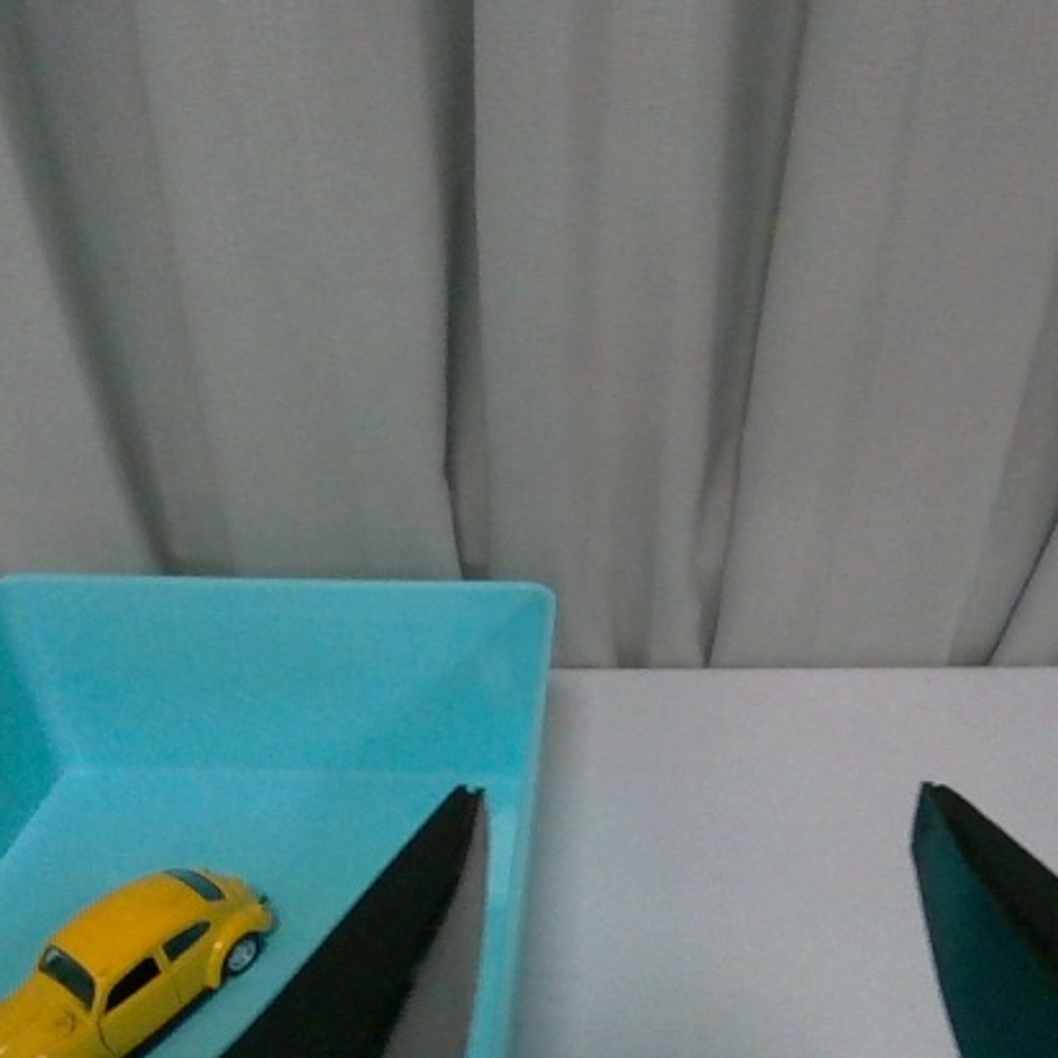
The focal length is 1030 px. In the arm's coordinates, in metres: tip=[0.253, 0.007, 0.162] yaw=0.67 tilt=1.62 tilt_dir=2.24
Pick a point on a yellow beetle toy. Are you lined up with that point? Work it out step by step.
Yellow beetle toy: pixel (113, 995)
Spot straight below the gripper: below the image
Gap right in the image ≈ -0.156 m
Gap up in the image ≈ 0.146 m
Image right, in the arm's axes = (cos(yaw), sin(yaw)) = (cos(0.67), sin(0.67)) = (0.784, 0.621)
Image up, in the arm's axes = (-sin(yaw), cos(yaw)) = (-0.621, 0.784)
Move = gap right * image right + gap up * image up = -0.156 * (0.784, 0.621) + 0.146 * (-0.621, 0.784) = (-0.213, 0.018) m
New position = tip + move = (0.253, 0.007) + (-0.213, 0.018) = (0.040, 0.025) m
Distance to move = sqrt((-0.213)^2 + 0.018^2) = 0.214 m
Lined up (within 0.02 m)? 0.214 >= 0.02, so no
